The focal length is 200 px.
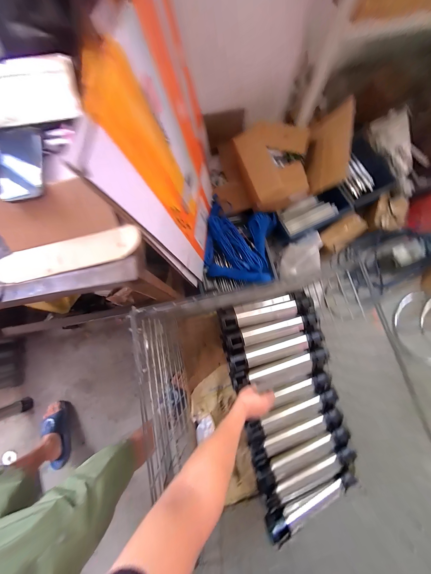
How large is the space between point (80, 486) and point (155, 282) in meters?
0.50

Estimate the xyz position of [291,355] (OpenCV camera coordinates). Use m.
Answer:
(0.275, 0.249, 0.710)

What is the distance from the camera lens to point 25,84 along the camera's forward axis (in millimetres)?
442

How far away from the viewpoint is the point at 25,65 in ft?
1.33

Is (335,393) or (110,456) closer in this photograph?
(110,456)

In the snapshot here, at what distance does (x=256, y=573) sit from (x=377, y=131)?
198.0 centimetres

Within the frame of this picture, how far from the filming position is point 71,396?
3.523 feet

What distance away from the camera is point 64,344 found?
1112 millimetres

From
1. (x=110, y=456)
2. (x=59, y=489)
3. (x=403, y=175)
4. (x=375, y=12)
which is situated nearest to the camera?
(x=59, y=489)

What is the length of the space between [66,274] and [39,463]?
3.113 ft

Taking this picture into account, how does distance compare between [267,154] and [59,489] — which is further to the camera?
[267,154]

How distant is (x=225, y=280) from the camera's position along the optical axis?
3.431ft

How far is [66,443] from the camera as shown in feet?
3.28

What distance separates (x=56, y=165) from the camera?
17.77 inches

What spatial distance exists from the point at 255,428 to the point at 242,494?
14.45 inches

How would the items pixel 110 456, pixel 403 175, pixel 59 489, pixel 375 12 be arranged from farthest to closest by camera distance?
1. pixel 403 175
2. pixel 375 12
3. pixel 110 456
4. pixel 59 489

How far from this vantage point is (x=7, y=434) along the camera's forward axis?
117.7 centimetres

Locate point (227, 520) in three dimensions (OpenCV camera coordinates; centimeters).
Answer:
(4.7, 87.8, 73.4)

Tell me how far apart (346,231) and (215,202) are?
76.8 centimetres

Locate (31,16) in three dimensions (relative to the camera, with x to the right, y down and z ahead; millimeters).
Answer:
(-349, -515, 371)

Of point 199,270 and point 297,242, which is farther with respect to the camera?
point 297,242

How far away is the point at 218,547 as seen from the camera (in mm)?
646

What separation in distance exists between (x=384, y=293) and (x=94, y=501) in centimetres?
152.2
